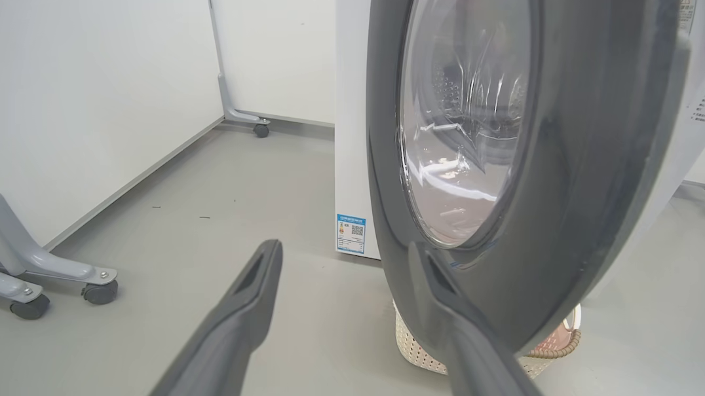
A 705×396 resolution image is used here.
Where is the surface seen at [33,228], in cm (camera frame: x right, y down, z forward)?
(-66.5, 6.3, 64.1)

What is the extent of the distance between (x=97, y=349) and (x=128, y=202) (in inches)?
18.40

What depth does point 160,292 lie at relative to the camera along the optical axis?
25.98 inches

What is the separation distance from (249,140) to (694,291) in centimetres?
136.0

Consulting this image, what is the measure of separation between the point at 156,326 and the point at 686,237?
1.329 meters

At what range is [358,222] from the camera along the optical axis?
2.250 ft

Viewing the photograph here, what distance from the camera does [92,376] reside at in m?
0.514

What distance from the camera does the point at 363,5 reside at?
0.454m

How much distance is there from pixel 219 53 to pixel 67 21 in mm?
529

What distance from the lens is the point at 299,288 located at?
68.5 cm

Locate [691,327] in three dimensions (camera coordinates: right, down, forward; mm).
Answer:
(688, 263, 622)

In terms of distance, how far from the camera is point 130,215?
85.5cm

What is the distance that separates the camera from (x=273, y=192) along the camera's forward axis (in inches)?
37.80

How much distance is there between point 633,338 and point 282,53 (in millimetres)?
1176

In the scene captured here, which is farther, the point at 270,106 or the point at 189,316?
the point at 270,106

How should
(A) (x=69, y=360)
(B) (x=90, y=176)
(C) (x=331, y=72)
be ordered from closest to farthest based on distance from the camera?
(A) (x=69, y=360), (B) (x=90, y=176), (C) (x=331, y=72)

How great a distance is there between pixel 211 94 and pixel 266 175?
1.266 ft

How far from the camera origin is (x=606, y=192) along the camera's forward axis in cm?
10.8

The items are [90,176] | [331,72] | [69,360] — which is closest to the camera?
[69,360]

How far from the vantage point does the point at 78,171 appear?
716mm

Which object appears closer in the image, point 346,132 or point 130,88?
point 346,132

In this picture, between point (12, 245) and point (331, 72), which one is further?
point (331, 72)

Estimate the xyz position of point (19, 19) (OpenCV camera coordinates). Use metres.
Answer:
(-0.609, -0.328, 0.546)
